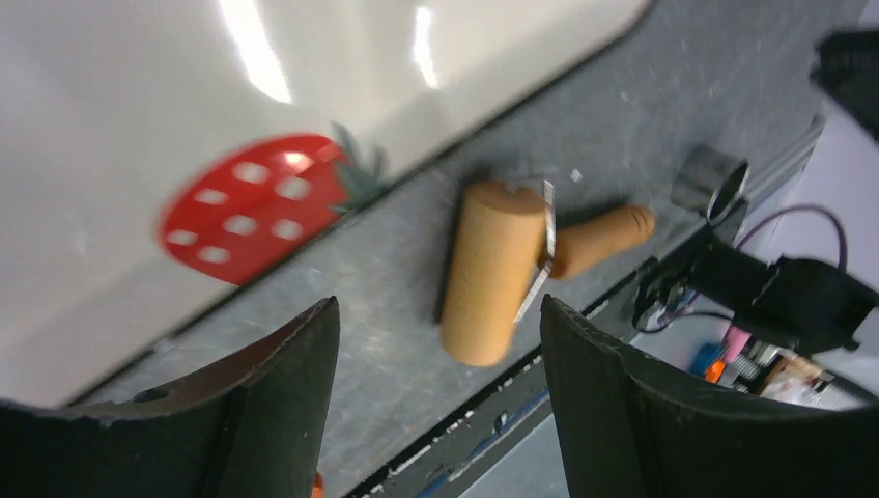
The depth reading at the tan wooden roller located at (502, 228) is 205 millimetres.
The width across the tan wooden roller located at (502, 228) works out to 40 millimetres.
